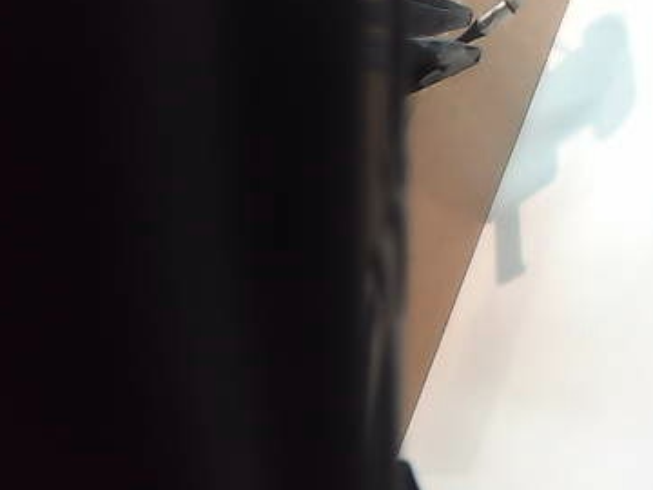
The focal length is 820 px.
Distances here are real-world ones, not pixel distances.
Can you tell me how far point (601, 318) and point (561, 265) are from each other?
0.04 m

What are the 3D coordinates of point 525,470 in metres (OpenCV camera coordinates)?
(0.083, 0.094, 0.346)

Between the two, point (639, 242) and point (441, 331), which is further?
point (441, 331)

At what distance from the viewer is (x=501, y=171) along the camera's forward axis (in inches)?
17.87

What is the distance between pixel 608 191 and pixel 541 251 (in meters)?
0.05

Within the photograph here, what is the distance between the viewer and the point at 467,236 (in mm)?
444

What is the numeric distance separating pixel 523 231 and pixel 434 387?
0.09 metres

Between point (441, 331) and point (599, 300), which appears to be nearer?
point (599, 300)

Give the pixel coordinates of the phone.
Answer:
[113,180]

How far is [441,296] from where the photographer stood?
0.44 metres

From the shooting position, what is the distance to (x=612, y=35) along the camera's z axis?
1.385ft

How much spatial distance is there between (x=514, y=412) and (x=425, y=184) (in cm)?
12.9

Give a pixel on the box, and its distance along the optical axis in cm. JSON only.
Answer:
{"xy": [465, 198], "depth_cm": 44.4}

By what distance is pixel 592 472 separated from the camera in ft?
1.03

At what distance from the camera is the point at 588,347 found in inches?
13.51

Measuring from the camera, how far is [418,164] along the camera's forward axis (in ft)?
1.41

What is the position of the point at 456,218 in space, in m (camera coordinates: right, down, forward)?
(0.070, -0.014, 0.441)

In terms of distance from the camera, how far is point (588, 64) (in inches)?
16.90
